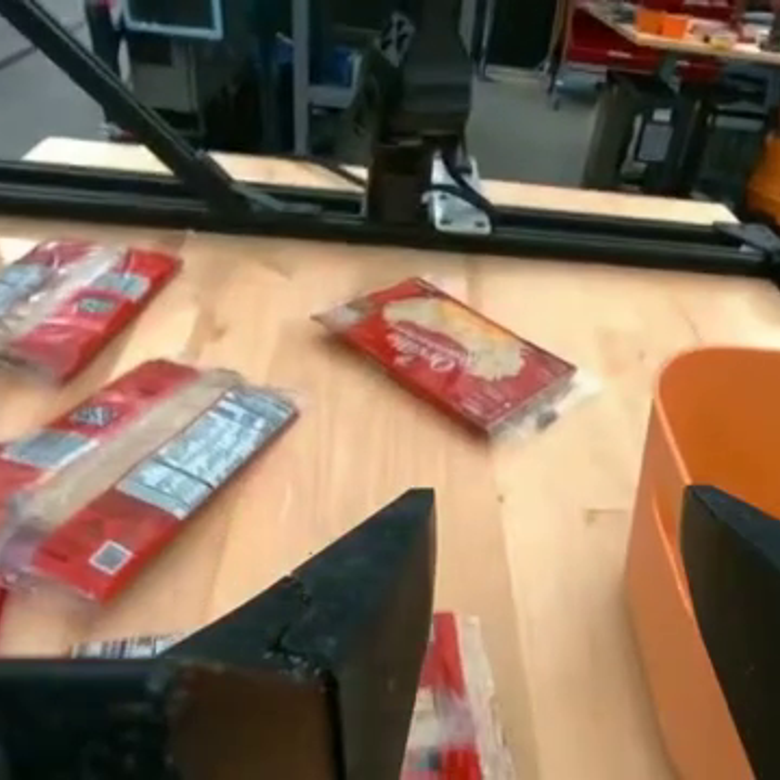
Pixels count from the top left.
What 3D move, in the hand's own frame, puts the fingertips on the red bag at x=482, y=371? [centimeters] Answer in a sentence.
Move 1.5 centimetres left, 9.4 centimetres down and 34.4 centimetres forward.

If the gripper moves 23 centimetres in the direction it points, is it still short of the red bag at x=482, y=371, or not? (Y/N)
Y.

